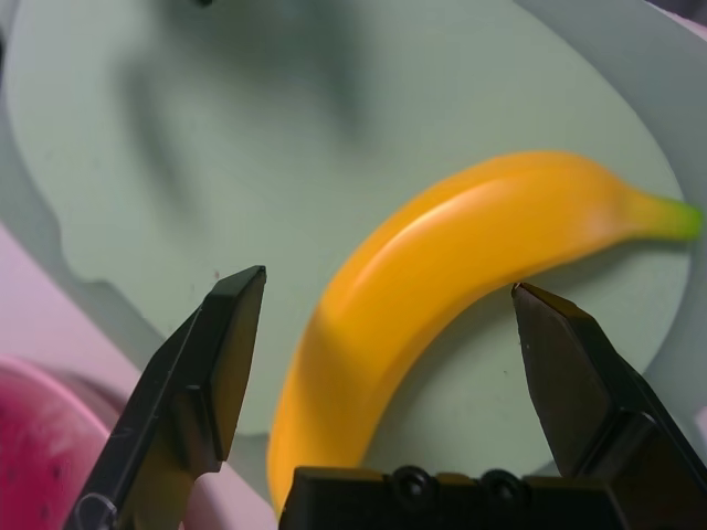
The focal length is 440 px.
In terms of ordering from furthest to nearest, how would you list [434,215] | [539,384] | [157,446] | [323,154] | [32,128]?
[32,128] > [323,154] > [434,215] > [539,384] > [157,446]

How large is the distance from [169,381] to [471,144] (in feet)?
0.421

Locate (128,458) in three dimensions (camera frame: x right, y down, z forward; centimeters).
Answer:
(-3.4, 2.9, 6.6)

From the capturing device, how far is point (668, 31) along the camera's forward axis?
0.460 feet

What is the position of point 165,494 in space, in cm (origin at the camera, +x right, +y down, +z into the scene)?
(-3.2, 3.9, 7.4)

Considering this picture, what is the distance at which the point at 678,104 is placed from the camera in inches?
5.50

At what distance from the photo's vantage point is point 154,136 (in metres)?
0.197

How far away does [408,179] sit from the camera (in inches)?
6.50

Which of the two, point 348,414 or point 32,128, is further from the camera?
point 32,128

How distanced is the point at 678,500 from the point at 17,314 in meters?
0.282

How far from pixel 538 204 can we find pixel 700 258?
5.7 centimetres

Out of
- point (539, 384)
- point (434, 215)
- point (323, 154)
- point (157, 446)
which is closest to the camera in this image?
point (157, 446)

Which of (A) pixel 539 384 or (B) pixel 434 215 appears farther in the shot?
(B) pixel 434 215

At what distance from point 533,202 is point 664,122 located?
57mm

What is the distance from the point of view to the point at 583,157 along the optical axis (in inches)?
5.47

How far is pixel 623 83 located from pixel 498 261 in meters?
0.076

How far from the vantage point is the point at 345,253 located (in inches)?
6.78

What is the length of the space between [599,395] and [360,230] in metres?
0.107

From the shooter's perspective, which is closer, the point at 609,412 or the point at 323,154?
the point at 609,412

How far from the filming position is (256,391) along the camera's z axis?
7.32 inches

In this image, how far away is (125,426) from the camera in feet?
0.232

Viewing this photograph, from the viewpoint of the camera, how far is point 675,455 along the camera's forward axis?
2.71 inches

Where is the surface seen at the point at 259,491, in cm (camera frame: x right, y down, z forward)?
(-4.2, 10.0, 19.2)
